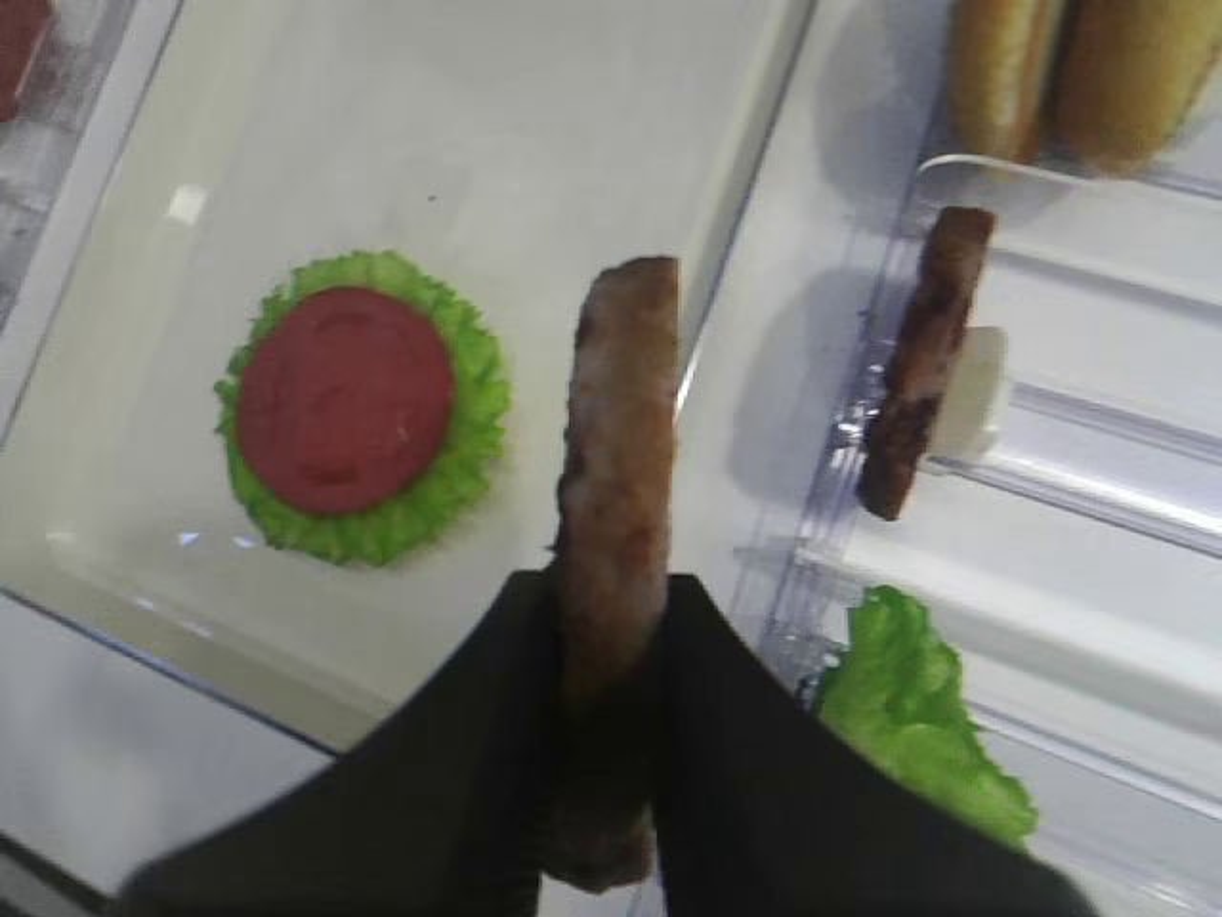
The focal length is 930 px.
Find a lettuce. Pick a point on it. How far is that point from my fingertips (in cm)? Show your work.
Where the fingertips would meet: at (612, 620), depth ≈ 12.2 cm
Lettuce: at (375, 535), depth ≈ 32.5 cm
Ahead = object depth - fingertip depth = 32.5 - 12.2 = 20.3 cm
Right of the fingertips ≈ -8.4 cm
Down from the fingertips ≈ 1.2 cm
Straight-line distance = √(ahead² + right² + down²) = √(20.3² + (-8.4)² + 1.2²) = 22.0 cm
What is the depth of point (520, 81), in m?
0.368
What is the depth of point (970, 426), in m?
0.266
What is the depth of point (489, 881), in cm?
6.0
